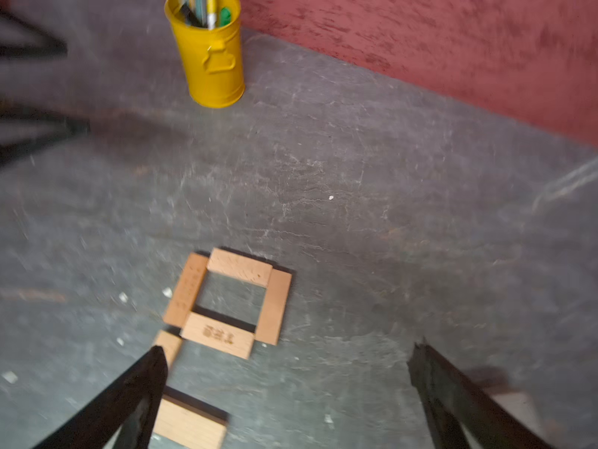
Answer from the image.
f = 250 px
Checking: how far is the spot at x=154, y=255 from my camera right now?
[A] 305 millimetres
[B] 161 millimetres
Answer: [A]
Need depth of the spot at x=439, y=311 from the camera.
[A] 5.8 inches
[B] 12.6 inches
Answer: [B]
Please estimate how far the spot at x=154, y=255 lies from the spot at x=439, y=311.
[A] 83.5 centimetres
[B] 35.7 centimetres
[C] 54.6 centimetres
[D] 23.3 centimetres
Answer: [B]
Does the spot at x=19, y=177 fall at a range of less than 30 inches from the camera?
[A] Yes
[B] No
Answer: [A]
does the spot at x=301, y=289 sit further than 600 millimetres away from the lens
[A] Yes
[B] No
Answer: [B]
